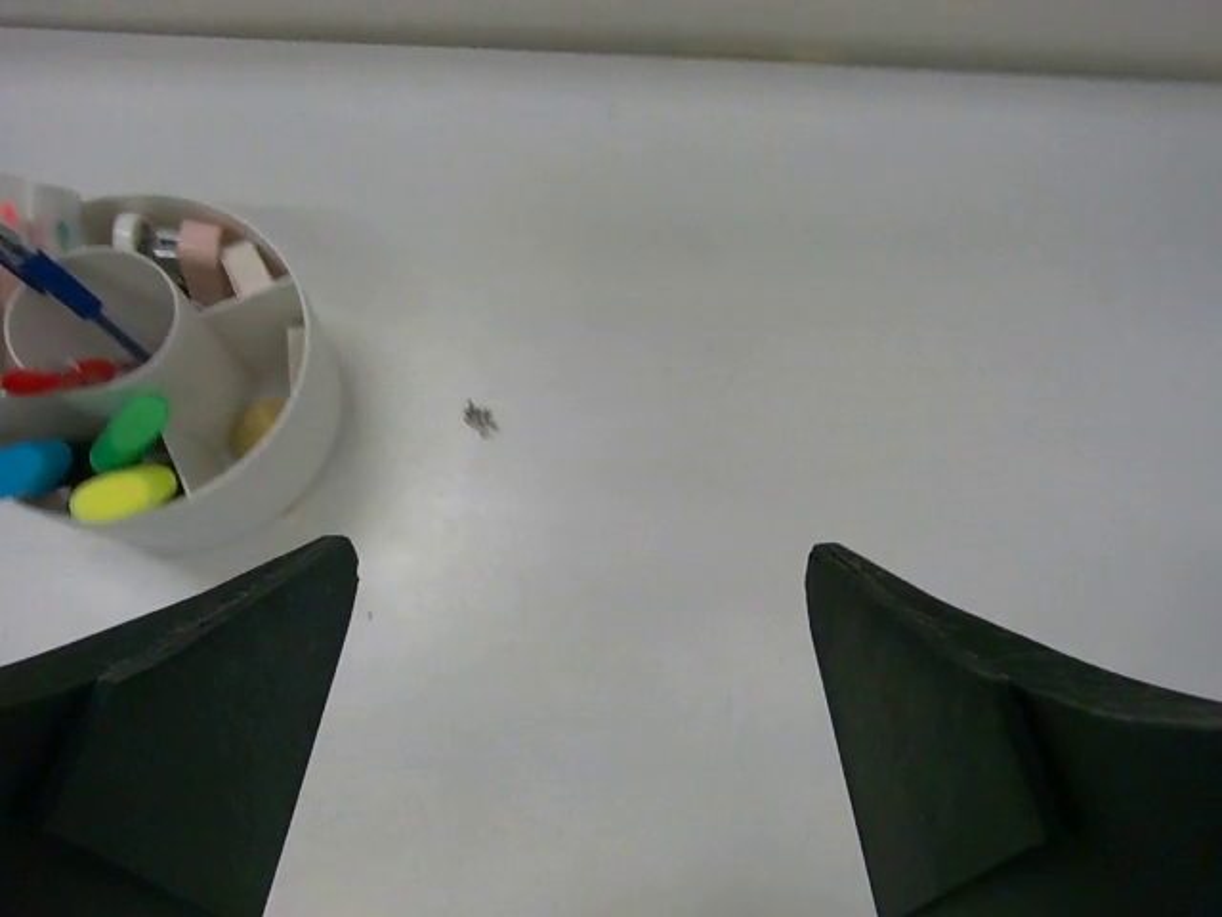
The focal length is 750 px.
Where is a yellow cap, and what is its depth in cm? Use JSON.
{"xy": [107, 497], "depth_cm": 28.3}
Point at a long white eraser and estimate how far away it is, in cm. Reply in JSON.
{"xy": [249, 276], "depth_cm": 32.9}
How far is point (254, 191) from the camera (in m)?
0.430
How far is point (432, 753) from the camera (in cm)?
35.7
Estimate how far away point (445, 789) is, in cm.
35.3
